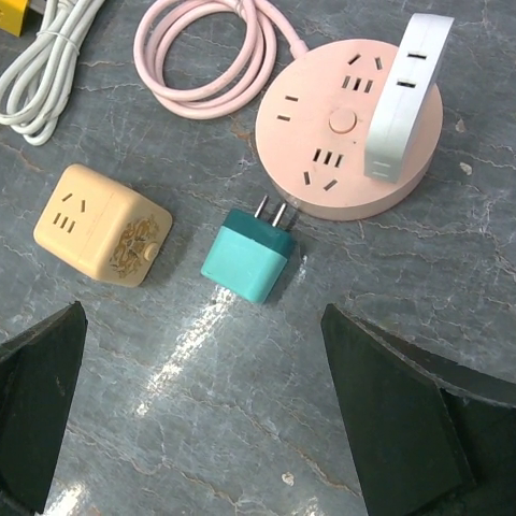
Query: To crop this photo so the white plug at pixel (411, 80) is cut out but the cream cube socket stays in, which side should be trimmed: right or left?
[A] left [B] right
Result: B
Query: If detections are sorted by top-left-origin y in ascending order, which comes first, the cream cube socket or the white plug at pixel (411, 80)?
[A] the cream cube socket [B] the white plug
Result: B
Query: A sideways reach starts at the pink round power strip and ends at the white plug at pixel (411, 80). Which image direction is that, right or left?
[A] left [B] right
Result: B
Query: Which side of the pink round power strip, right or left as the camera sees it, would you poke so that it slides farther from the cream cube socket?
[A] right [B] left
Result: B
Query: In top-left-origin pixel coordinates, would checking whether the y of the pink round power strip exceeds the y of the teal plug at pixel (251, 249) return true?
[A] no [B] yes
Result: A
Query: If this image were a map with north pointing up, which of the white plug at pixel (411, 80) or the teal plug at pixel (251, 249) would lie further north?
[A] the white plug [B] the teal plug
Result: A
